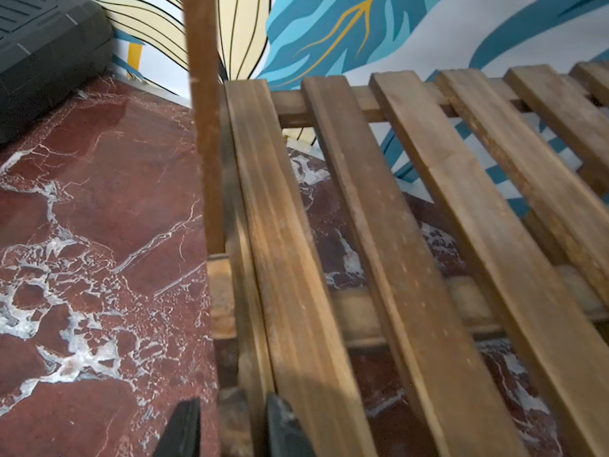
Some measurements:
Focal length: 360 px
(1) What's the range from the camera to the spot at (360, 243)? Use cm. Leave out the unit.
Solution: 14.5
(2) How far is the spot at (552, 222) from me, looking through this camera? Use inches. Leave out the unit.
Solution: 6.8
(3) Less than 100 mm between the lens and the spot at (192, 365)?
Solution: no
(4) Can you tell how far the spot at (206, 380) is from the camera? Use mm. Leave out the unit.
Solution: 244
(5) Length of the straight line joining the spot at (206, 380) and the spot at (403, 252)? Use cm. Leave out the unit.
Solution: 17.0
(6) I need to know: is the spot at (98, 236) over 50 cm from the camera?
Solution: no
